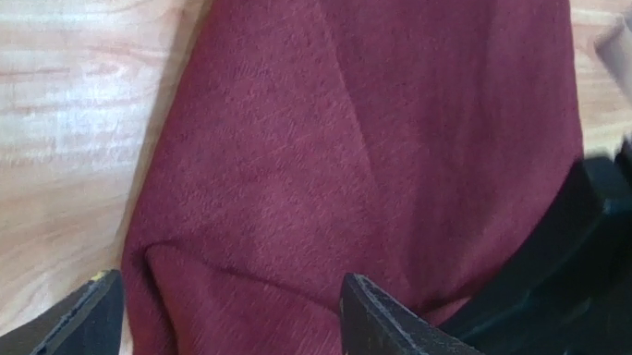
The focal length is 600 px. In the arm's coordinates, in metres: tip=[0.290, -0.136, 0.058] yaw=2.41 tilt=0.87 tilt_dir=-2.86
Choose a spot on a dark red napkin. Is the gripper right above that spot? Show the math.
Dark red napkin: pixel (370, 144)
Going straight down, the gripper lands at: (155, 253)
Error right in the picture ≈ 0.094 m
Error up in the picture ≈ 0.031 m
Picture right, in the arm's axes = (cos(yaw), sin(yaw)) = (cos(2.41), sin(2.41)) = (-0.744, 0.668)
Picture up, in the arm's axes = (-sin(yaw), cos(yaw)) = (-0.668, -0.744)
Move = error right × picture right + error up × picture up = 0.094 × (-0.744, 0.668) + 0.031 × (-0.668, -0.744) = (-0.091, 0.040) m
New position = tip + move = (0.290, -0.136) + (-0.091, 0.040) = (0.199, -0.096) m
Length of the move = √((-0.091)² + 0.040²) = 0.099 m
Lined up (within 0.02 m)? 0.099 ≥ 0.02, so no
